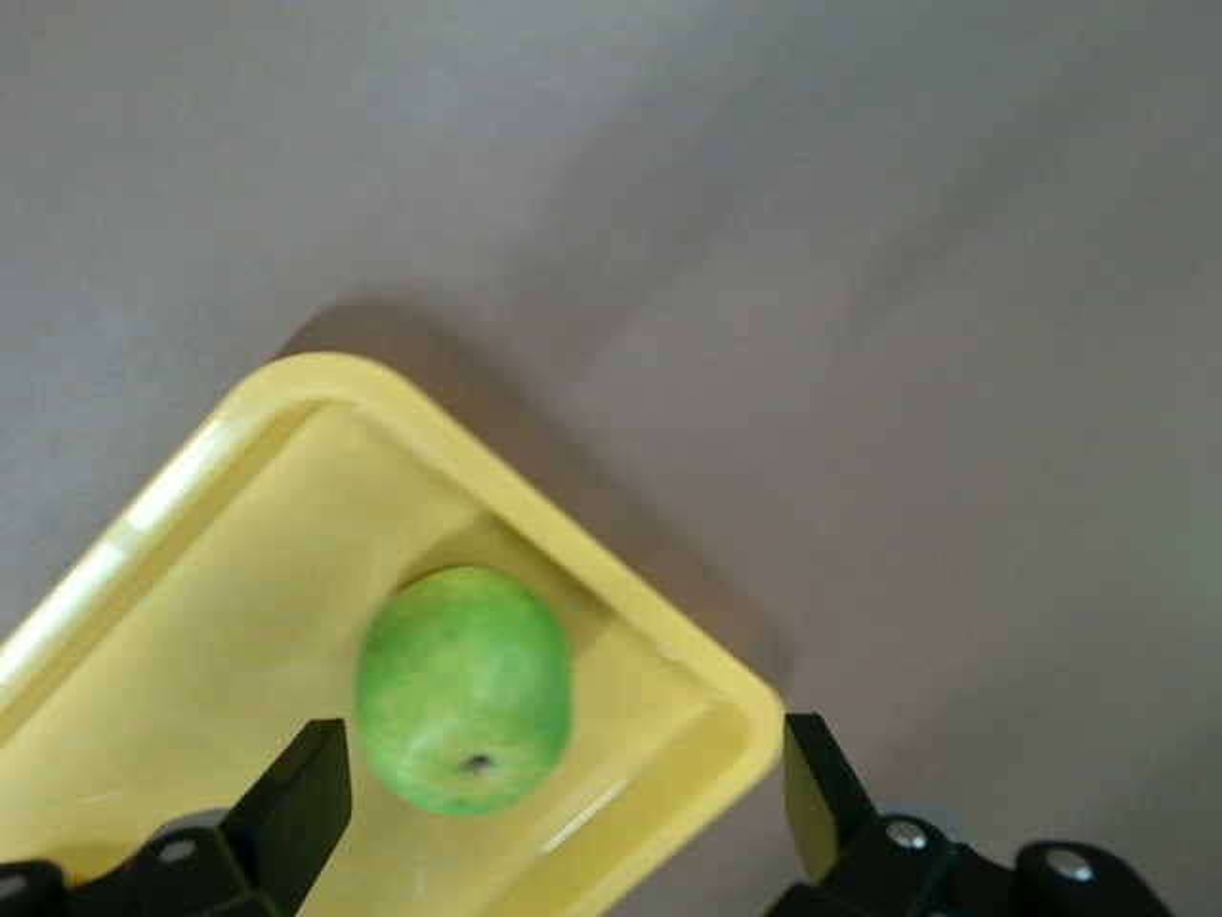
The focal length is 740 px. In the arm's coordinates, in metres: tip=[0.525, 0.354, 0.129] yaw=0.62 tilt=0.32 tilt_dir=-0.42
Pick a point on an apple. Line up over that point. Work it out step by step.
Apple: at (463, 690)
Going straight down, the gripper lands at: (532, 521)
Offset right in the image ≈ -0.026 m
Offset up in the image ≈ -0.038 m
Image right, in the arm's axes = (cos(yaw), sin(yaw)) = (cos(0.62), sin(0.62)) = (0.814, 0.581)
Image up, in the arm's axes = (-sin(yaw), cos(yaw)) = (-0.581, 0.814)
Move = offset right × image right + offset up × image up = -0.026 × (0.814, 0.581) + (-0.038) × (-0.581, 0.814) = (0.001, -0.046) m
Goal = tip + move = (0.525, 0.354) + (0.001, -0.046) = (0.526, 0.308) m
Distance to move = √(0.001² + (-0.046)²) = 0.046 m
Already lined up (within 0.02 m)? 0.046 ≥ 0.02, so no
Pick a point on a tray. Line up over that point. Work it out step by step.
Tray: at (304, 390)
Going straight down, the gripper lands at: (532, 521)
Offset right in the image ≈ -0.067 m
Offset up in the image ≈ 0.053 m
Image right, in the arm's axes = (cos(yaw), sin(yaw)) = (cos(0.62), sin(0.62)) = (0.814, 0.581)
Image up, in the arm's axes = (-sin(yaw), cos(yaw)) = (-0.581, 0.814)
Move = offset right × image right + offset up × image up = -0.067 × (0.814, 0.581) + 0.053 × (-0.581, 0.814) = (-0.085, 0.004) m
Goal = tip + move = (0.525, 0.354) + (-0.085, 0.004) = (0.440, 0.358) m
Distance to move = √((-0.085)² + 0.004²) = 0.085 m
Already lined up (within 0.02 m)? 0.085 ≥ 0.02, so no
